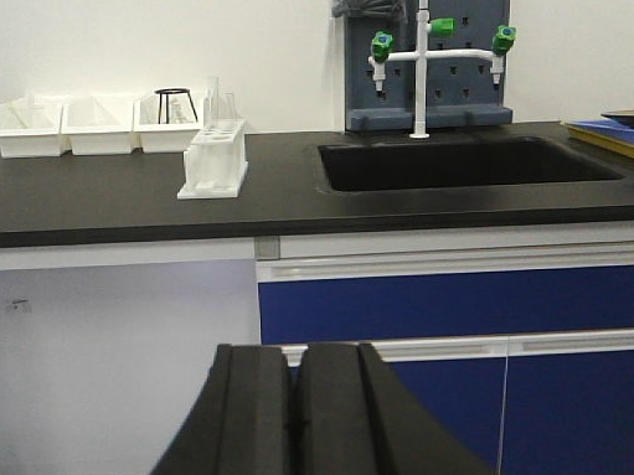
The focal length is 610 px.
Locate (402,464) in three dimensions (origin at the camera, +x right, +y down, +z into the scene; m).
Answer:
(0.011, 0.029, 0.080)

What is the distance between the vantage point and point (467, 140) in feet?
4.672

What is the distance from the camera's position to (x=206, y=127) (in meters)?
1.093

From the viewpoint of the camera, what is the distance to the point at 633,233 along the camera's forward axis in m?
0.939

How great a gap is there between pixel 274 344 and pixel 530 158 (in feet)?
2.592

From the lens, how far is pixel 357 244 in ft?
2.992

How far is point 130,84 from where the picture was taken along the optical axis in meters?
1.534

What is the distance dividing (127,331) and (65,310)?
134 mm

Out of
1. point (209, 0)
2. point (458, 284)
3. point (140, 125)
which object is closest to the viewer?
point (458, 284)

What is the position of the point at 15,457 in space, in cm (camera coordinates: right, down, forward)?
(-67.7, 49.4, 138.0)

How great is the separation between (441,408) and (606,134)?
0.662 metres

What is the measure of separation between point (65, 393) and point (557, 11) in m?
1.471

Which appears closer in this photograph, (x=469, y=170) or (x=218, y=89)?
(x=469, y=170)

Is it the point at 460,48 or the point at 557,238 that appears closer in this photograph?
the point at 557,238

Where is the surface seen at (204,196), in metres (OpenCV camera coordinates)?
(-0.183, -0.066, 0.996)

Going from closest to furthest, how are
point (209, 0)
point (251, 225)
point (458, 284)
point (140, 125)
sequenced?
point (251, 225) → point (458, 284) → point (140, 125) → point (209, 0)

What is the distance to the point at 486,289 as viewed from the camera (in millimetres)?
954

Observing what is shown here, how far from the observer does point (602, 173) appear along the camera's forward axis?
1.127 m

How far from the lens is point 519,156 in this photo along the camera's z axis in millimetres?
1418

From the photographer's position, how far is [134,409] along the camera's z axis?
1.357 m

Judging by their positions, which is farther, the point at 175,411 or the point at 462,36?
the point at 462,36

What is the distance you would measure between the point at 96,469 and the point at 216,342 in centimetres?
41.5

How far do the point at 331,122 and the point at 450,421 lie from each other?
848 mm
